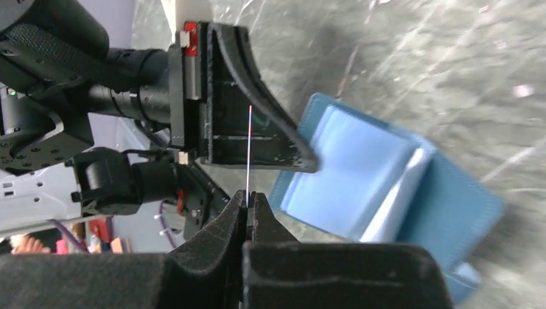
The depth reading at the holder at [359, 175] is 0.22 metres.
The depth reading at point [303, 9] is 0.30 metres.
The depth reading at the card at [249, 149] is 0.24 metres.
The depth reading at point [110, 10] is 0.59 metres.
